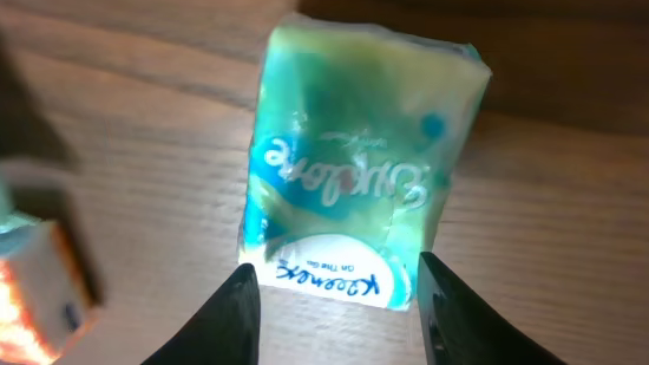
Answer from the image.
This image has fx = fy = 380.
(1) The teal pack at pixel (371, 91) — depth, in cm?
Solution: 8.4
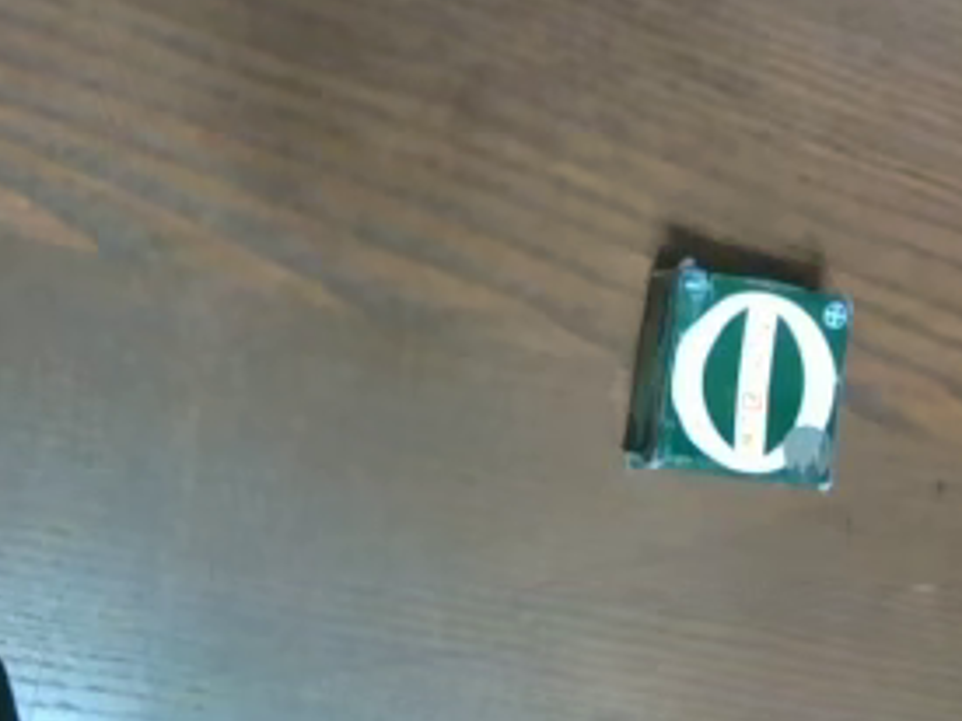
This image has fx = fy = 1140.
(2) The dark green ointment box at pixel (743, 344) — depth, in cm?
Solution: 35.9
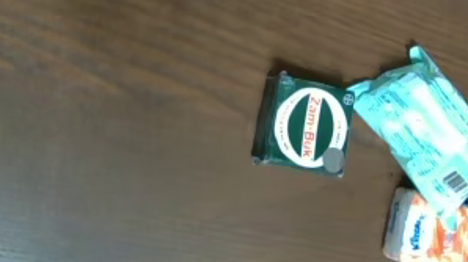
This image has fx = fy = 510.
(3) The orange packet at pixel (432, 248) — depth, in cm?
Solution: 38.0
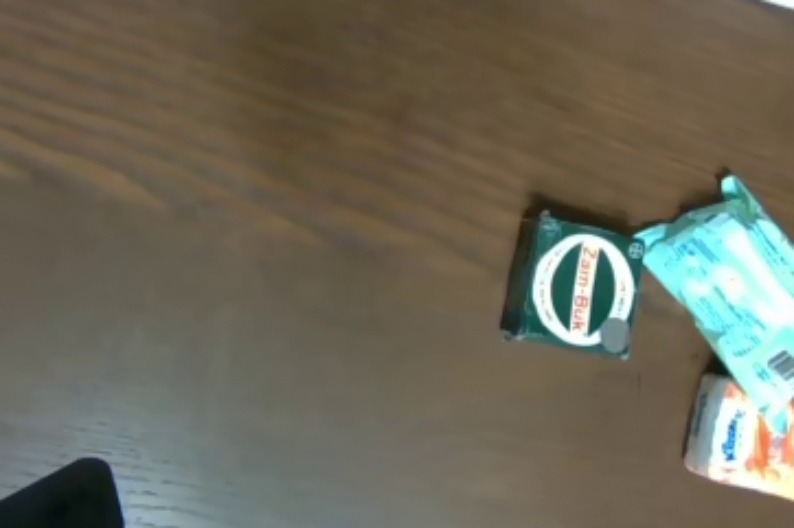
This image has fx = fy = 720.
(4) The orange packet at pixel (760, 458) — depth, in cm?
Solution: 38.1
